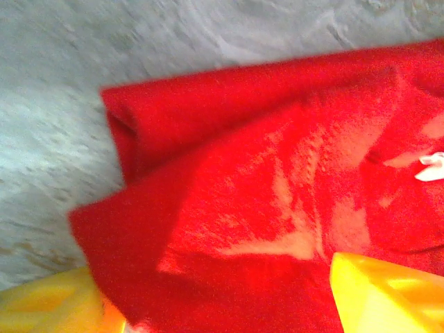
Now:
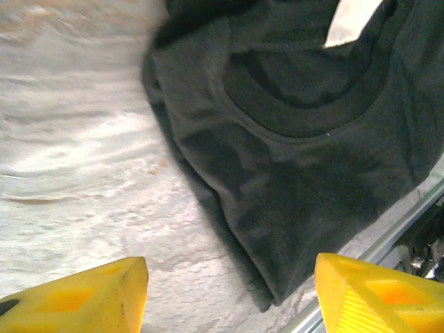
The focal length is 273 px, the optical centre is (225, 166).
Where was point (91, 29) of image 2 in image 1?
[425, 22]
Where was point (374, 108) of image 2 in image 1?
out of view
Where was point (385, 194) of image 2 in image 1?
out of view
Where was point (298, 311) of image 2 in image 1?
out of view
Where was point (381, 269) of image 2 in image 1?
on the gripper
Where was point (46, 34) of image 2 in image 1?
[396, 11]
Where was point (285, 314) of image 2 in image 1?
out of view
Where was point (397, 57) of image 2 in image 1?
out of view
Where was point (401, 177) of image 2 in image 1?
out of view
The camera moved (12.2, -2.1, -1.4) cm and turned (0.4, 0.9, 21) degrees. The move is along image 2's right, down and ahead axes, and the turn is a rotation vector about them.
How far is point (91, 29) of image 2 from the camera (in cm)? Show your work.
Match in image 1: (425, 22)
Lens distortion: small
Without the rotation = (425, 22) rotated by (-0.4, -0.9, -21) degrees = (354, -35)
Disparity in x = 354 - 91 = 263 px
Pixels from centre = 354 - 225 = 129 px
Depth = (focal length * move right - pixels from centre * move ahead) / disparity = (273 * 12.2 - 129 * (-1.4)) / 263 = (3330.6 - (-180.6)) / 263 = 3511.2 / 263 = 13.4 cm
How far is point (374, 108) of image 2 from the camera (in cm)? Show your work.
Match in image 1: out of view, so can't triangulate
Depth by eye ≈ 20.9 cm
